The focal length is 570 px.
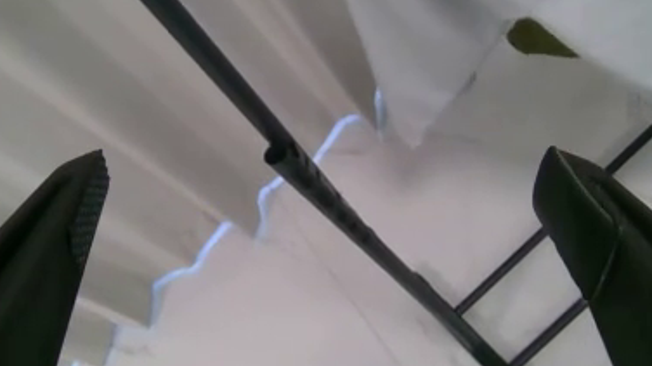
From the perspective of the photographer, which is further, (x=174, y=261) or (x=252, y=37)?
(x=174, y=261)

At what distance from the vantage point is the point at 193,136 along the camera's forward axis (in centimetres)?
128.0

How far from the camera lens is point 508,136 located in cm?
129.0

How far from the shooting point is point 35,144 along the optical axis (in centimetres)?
105.9

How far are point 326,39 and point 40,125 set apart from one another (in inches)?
25.19

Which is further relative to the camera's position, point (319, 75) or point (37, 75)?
point (319, 75)

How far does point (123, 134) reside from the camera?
1.124 meters

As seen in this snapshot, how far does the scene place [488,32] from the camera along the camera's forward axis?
69.8cm

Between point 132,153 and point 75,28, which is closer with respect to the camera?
point 75,28

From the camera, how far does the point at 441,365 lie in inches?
44.12

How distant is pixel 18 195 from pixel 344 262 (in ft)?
2.402

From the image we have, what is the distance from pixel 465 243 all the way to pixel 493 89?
1.306 feet

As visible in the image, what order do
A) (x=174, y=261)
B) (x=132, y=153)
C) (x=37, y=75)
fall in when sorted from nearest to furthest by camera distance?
(x=37, y=75) → (x=132, y=153) → (x=174, y=261)

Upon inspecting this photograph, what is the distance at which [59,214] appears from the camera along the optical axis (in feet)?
0.564

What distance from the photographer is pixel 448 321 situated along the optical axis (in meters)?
0.910

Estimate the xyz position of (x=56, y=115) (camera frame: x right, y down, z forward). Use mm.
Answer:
(-525, -133, 1050)

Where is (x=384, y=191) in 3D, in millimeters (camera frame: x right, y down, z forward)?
(140, 20, 1369)

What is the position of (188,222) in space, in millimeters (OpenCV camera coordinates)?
(-357, 103, 1437)

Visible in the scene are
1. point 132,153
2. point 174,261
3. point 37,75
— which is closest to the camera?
point 37,75

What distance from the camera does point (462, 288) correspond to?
1172 millimetres

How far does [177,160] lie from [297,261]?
0.385 meters

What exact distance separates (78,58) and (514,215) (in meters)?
0.921

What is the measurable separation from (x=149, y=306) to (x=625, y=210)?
1471 mm
